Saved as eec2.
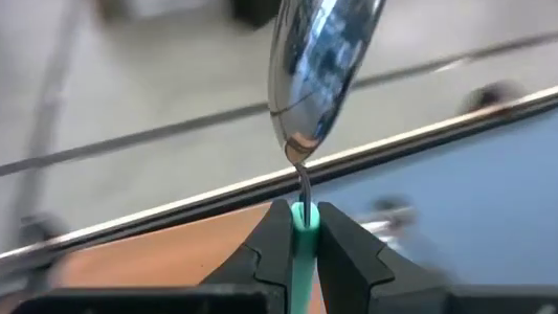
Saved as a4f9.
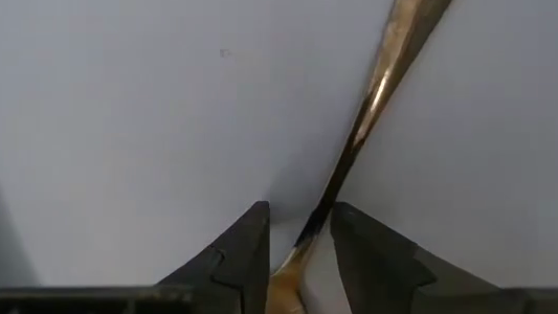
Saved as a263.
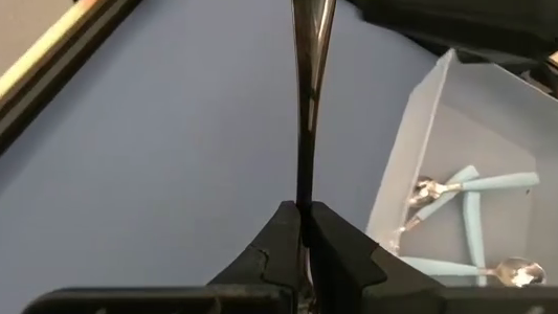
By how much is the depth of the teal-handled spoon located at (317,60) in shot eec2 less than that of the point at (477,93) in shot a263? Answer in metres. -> 0.29
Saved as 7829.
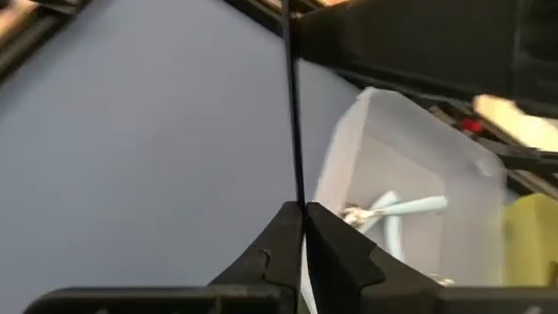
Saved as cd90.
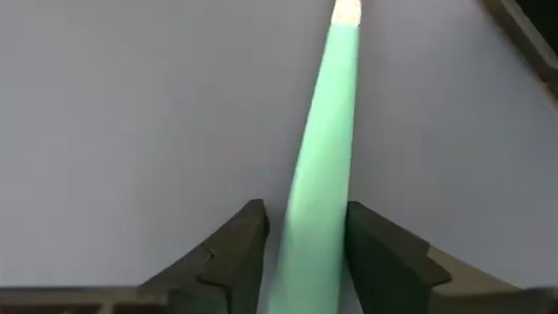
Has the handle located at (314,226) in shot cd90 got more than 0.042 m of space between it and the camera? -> Yes
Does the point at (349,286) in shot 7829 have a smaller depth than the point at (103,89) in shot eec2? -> Yes
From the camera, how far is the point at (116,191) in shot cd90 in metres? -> 0.08
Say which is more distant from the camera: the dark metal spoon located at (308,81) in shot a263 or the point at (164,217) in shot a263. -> point at (164,217) in shot a263
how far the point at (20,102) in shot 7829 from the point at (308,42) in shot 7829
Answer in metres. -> 0.28
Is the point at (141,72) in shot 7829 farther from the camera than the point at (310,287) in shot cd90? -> Yes
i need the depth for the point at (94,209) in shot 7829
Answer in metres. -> 0.26
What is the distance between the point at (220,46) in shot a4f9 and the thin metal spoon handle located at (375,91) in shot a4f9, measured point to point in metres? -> 0.04
